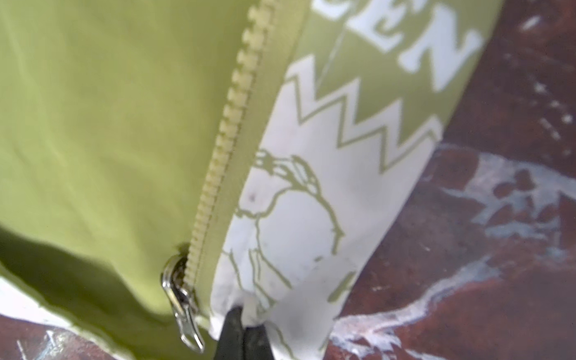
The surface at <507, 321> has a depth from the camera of 11 centimetres.
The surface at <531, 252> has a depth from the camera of 10 centimetres.
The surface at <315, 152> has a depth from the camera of 7 centimetres.
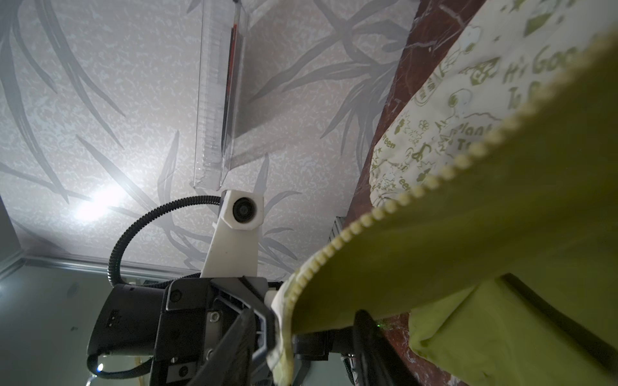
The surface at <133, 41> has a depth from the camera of 46 centimetres.
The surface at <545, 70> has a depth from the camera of 13 centimetres.
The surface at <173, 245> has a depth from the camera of 69 centimetres.
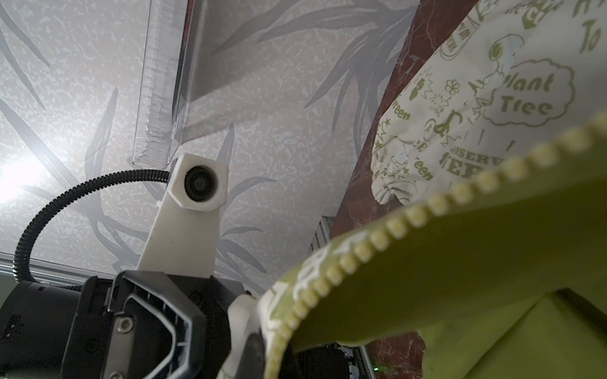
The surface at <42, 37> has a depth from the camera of 45 centimetres.
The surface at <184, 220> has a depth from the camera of 17 centimetres.
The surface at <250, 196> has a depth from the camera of 64 centimetres.
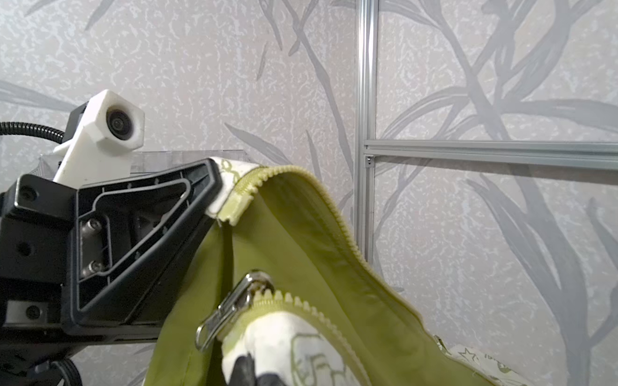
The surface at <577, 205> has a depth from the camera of 50 centimetres.
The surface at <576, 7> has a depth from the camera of 48 centimetres.
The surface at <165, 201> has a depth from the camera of 15 centimetres.
